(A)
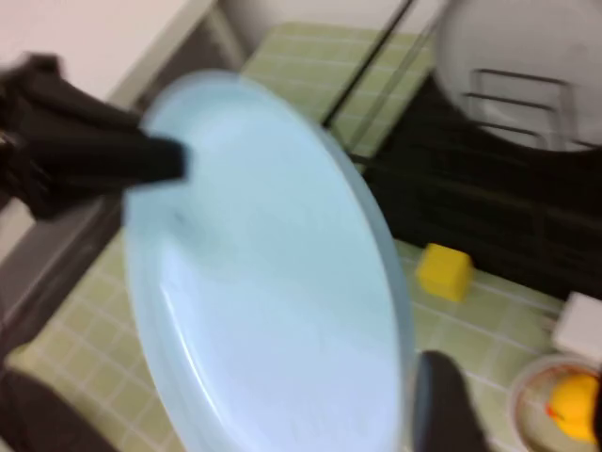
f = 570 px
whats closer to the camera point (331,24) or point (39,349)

point (39,349)

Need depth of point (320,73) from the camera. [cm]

80.2

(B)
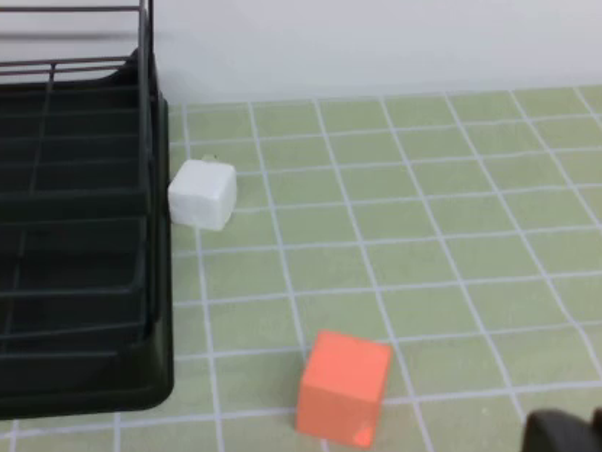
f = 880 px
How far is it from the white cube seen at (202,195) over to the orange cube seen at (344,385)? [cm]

17.9

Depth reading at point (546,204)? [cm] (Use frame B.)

59.1

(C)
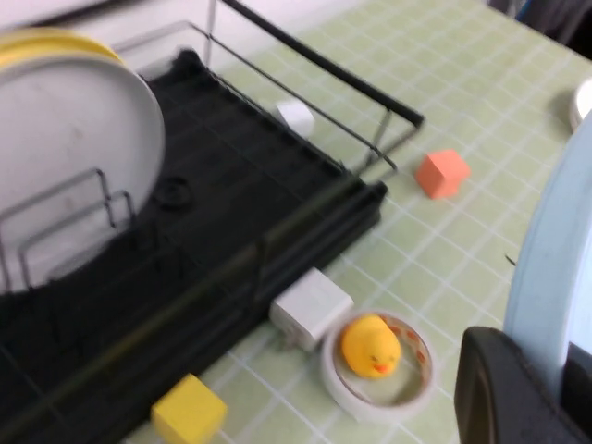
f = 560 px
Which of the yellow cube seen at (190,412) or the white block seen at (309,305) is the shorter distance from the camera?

yellow cube

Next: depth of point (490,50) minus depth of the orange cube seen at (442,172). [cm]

25.7

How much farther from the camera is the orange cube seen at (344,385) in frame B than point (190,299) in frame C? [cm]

7.4

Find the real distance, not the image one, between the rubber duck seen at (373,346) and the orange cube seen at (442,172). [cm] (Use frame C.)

23.5

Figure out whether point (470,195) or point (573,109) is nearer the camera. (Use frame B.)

point (470,195)

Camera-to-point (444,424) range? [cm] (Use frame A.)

8.7

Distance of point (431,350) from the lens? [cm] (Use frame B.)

48.0

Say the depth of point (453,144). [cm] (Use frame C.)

68.2

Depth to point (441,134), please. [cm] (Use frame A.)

62.6

